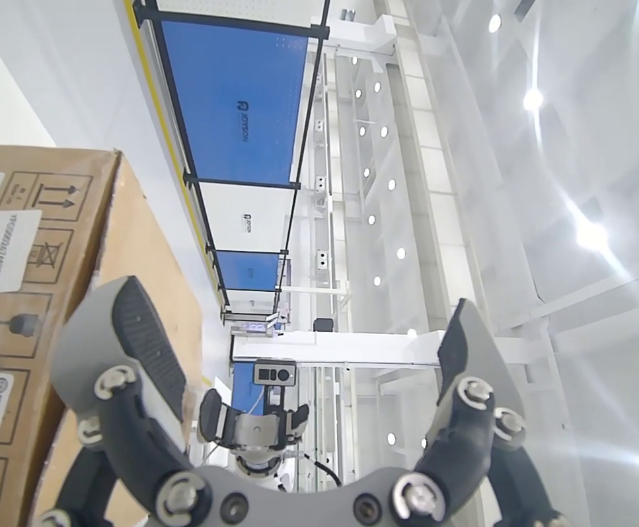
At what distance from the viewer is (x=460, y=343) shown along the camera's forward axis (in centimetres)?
9.1

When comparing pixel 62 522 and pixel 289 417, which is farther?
pixel 289 417

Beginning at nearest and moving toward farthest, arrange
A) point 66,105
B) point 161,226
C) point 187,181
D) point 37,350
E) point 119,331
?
point 119,331
point 37,350
point 66,105
point 161,226
point 187,181

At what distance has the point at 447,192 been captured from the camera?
23.674 ft

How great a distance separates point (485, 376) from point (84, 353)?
0.340ft

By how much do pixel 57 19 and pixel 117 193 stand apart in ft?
5.560

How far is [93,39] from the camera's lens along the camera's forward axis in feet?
4.820

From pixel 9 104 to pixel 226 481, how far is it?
41.0cm

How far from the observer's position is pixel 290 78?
238.1cm

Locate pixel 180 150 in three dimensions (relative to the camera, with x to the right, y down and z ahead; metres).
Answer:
(-1.311, -1.067, 2.953)

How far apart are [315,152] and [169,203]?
24.515 ft

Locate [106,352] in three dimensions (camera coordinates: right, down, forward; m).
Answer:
(-0.055, 0.023, 0.076)

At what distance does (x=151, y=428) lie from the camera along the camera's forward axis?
0.069 metres

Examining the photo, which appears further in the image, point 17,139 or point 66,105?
point 66,105

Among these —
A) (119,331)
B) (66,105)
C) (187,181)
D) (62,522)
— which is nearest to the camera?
(62,522)

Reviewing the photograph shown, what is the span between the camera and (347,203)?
9711 millimetres

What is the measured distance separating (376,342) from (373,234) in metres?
3.568

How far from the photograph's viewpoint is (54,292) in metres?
0.145

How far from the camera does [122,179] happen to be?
18.1 centimetres

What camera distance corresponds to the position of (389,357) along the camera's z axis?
7117 millimetres

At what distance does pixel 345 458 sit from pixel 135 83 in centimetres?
859.7

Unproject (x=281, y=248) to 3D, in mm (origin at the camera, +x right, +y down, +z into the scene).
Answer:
(-554, -218, 4649)

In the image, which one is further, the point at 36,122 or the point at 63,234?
the point at 36,122
